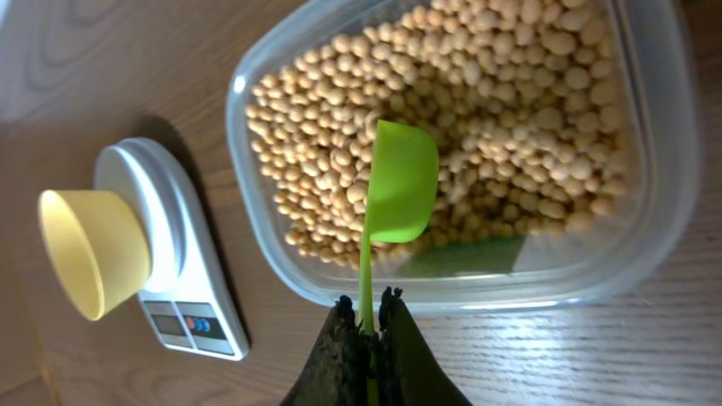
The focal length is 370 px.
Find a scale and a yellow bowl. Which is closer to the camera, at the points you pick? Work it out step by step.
Scale: pixel (184, 298), depth: about 34.2 cm
Yellow bowl: pixel (94, 237), depth: about 28.2 cm
Depths: 28.2 < 34.2
Closer to the camera: yellow bowl
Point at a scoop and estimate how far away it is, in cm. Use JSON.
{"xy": [404, 165], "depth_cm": 12.2}
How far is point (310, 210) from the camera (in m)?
0.172
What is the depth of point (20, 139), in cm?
58.3
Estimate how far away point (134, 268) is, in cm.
31.0
